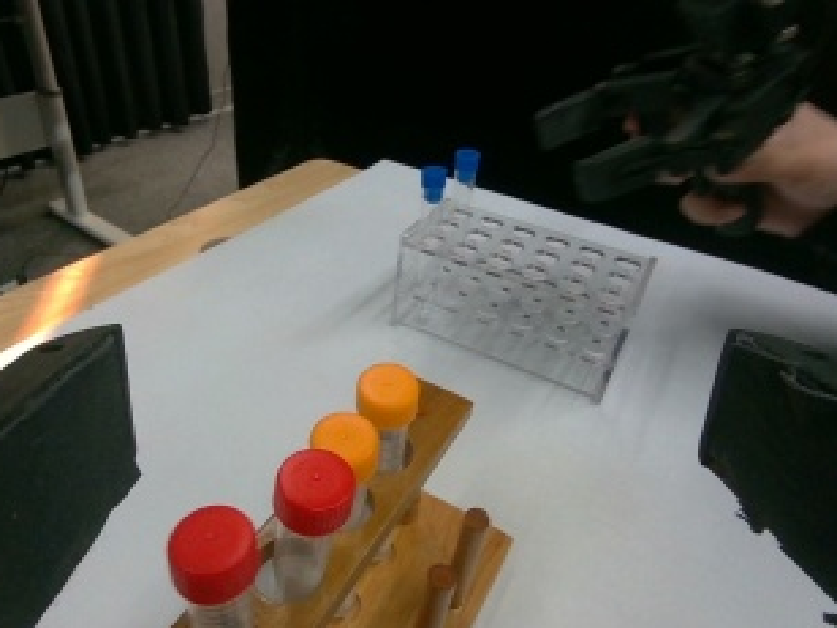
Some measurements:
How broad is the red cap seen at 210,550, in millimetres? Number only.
21

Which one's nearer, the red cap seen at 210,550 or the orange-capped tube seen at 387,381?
red cap

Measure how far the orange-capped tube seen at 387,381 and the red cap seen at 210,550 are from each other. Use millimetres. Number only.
81

